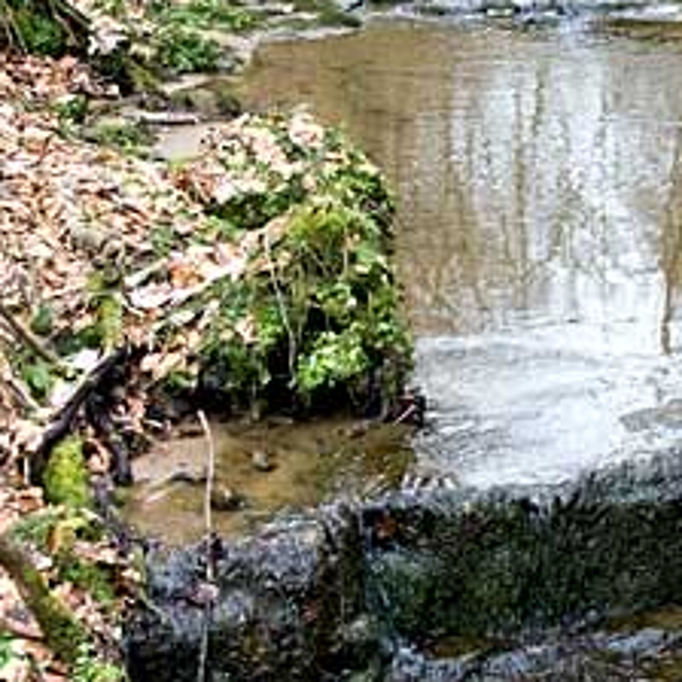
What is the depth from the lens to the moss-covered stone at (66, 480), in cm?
607.4
